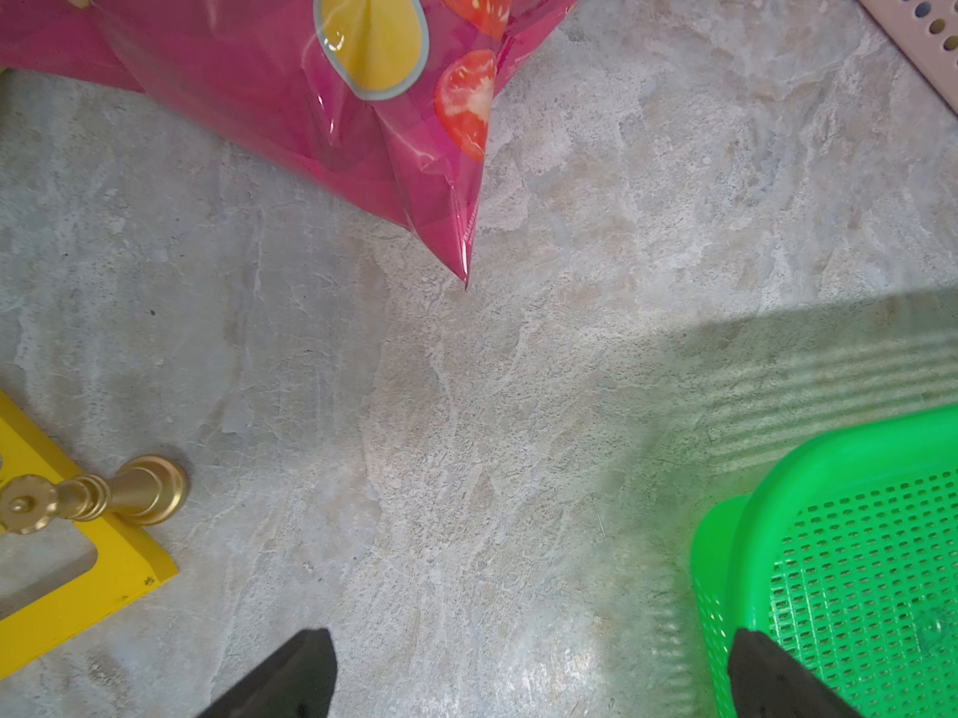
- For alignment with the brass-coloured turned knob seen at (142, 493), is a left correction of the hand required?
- Yes.
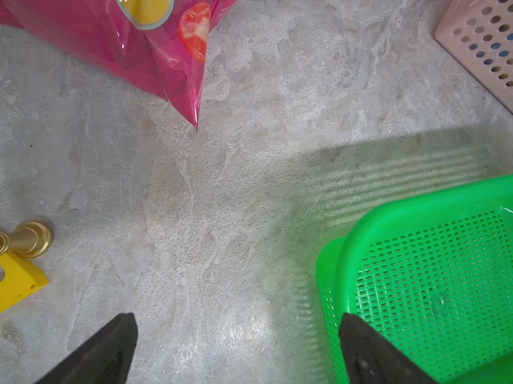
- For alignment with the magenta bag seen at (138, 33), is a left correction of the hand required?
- Yes.
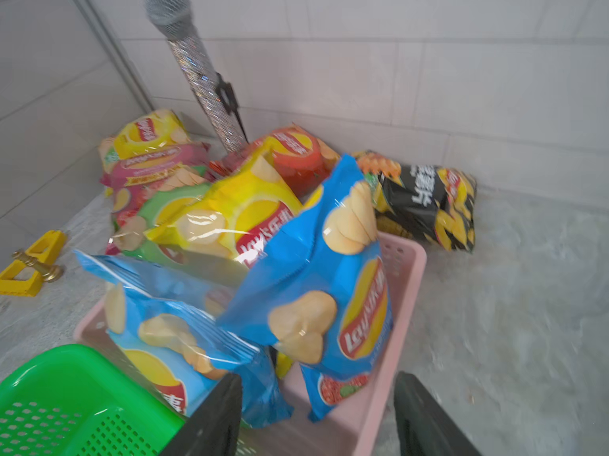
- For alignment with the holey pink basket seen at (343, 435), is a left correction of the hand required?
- No.
